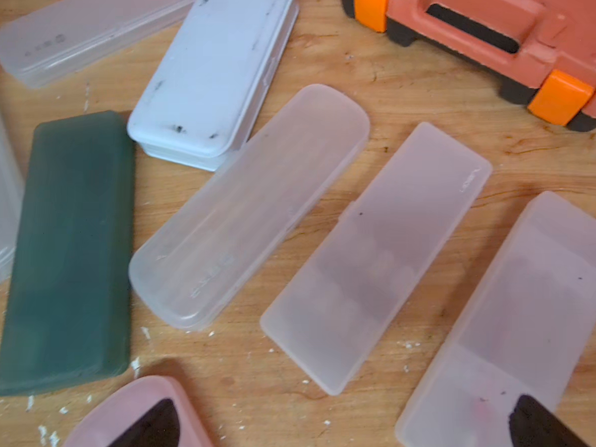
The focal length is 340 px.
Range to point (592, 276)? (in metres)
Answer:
It's 0.204m away.
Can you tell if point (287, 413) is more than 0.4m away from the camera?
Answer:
No
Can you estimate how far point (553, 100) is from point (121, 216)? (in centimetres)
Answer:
Best guess: 36.5cm.
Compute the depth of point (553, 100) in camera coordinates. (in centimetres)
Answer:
It's roughly 25.6cm from the lens.
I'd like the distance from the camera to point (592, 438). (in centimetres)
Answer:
That's 19.4cm.
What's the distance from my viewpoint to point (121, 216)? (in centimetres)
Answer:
That's 29.1cm.
